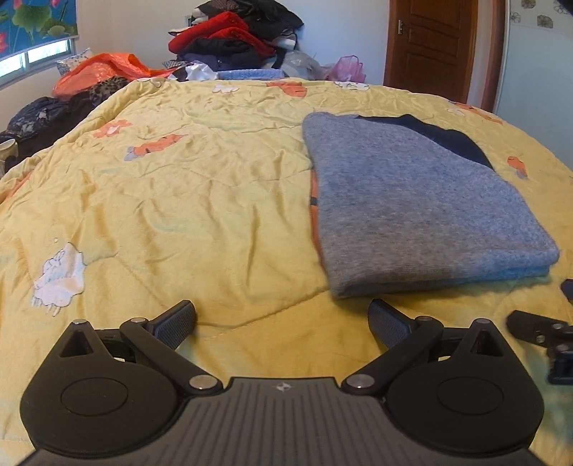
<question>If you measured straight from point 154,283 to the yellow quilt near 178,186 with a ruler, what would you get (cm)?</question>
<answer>11.6 cm</answer>
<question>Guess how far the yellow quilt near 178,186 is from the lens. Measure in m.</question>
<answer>0.242 m</answer>
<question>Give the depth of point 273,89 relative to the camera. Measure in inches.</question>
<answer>20.8 in</answer>
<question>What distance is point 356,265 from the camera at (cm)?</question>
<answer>14.4 cm</answer>
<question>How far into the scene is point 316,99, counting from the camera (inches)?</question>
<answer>19.7 in</answer>
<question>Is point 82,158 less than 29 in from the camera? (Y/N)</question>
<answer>Y</answer>
